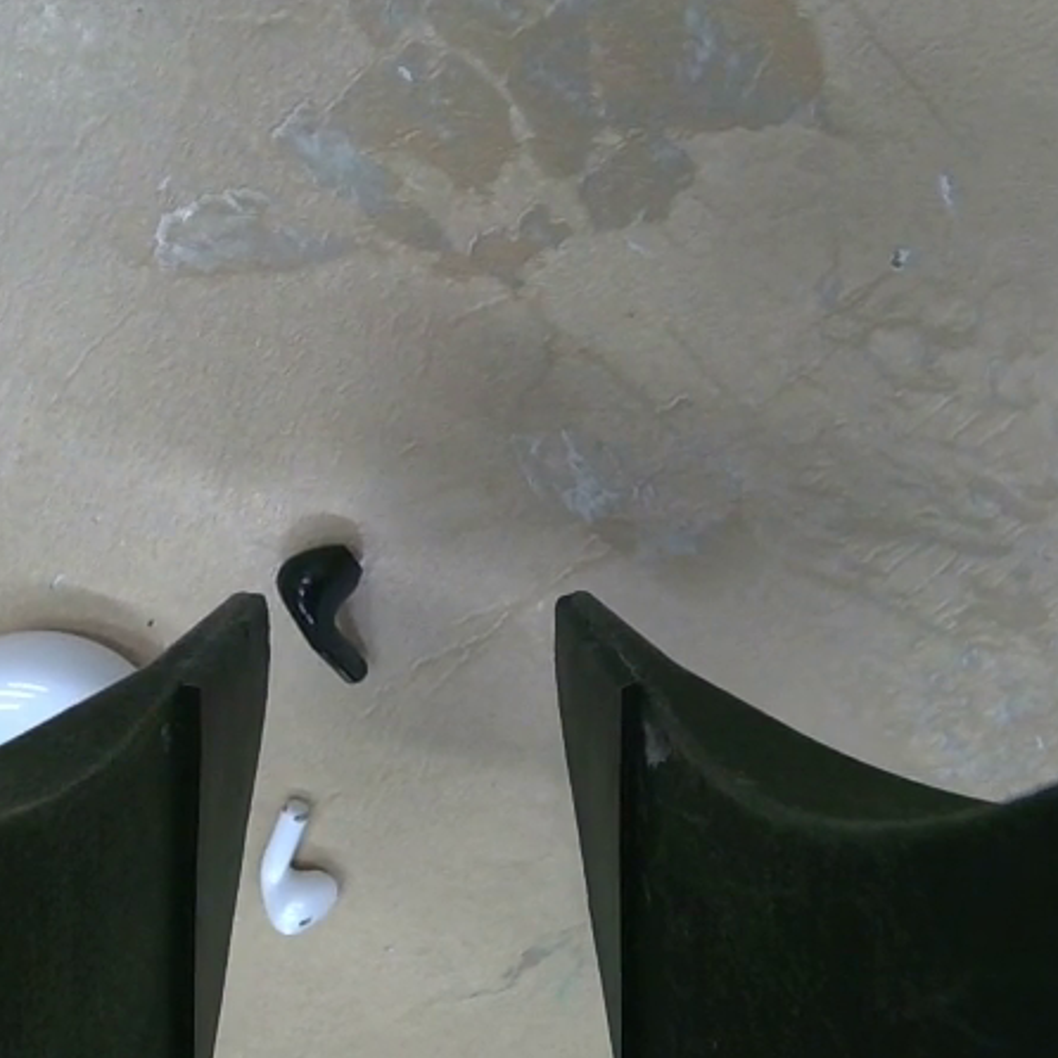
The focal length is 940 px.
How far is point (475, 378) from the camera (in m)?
0.173
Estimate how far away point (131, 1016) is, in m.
0.080
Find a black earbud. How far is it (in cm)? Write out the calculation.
Pixel: (316, 580)
Opposite edges: (318, 549), (324, 658)
Span in pixels = √((324 - 318)² + (658 - 549)²) = 109 px
Physical span ≈ 2.2 cm
Depth = focal length × physical span / span in pixels = 940 × 2.2 / 109 = 19.0 cm
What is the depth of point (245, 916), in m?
0.225
